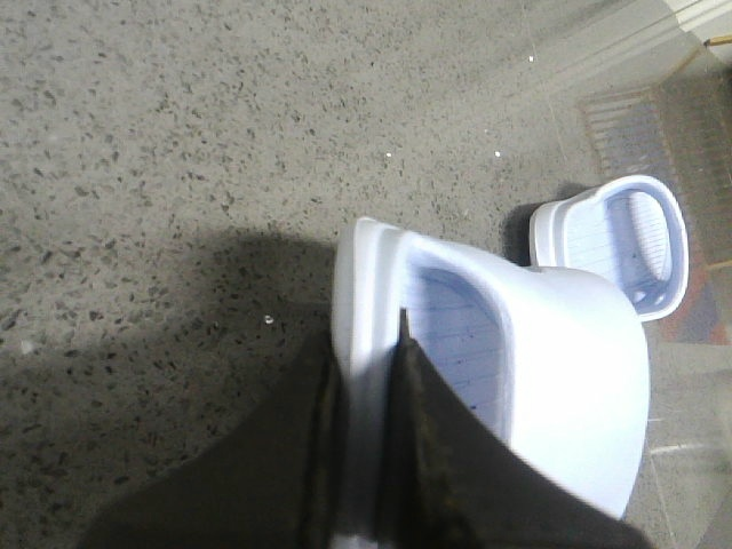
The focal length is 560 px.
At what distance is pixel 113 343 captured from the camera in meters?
0.151

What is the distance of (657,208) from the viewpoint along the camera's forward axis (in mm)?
428

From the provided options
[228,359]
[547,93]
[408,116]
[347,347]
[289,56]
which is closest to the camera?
[347,347]

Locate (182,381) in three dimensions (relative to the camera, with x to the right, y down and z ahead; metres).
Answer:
(-0.053, 0.038, 0.162)

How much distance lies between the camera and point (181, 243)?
17.4 centimetres

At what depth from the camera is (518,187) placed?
356mm

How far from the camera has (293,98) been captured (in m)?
0.229

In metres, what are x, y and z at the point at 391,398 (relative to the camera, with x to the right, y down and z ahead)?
(0.005, 0.029, 0.109)

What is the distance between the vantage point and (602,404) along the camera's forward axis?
0.574 feet

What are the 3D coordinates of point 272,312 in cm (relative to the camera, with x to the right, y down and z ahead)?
(-3.2, 2.2, 19.1)

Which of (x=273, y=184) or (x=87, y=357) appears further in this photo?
(x=273, y=184)

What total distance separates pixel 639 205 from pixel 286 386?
1.291 feet

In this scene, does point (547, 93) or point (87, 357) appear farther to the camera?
point (547, 93)

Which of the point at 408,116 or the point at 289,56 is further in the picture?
the point at 408,116

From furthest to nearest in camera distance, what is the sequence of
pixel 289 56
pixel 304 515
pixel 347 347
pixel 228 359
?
pixel 289 56
pixel 228 359
pixel 347 347
pixel 304 515

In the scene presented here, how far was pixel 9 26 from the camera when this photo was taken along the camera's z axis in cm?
15.5

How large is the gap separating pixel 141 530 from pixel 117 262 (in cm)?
11.8

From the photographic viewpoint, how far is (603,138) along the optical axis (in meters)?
0.509

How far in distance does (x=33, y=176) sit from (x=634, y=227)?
1.277 feet

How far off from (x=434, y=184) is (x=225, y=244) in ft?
0.436

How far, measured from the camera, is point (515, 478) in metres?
0.071

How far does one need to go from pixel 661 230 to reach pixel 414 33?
9.76 inches

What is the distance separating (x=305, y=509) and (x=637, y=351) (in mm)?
163
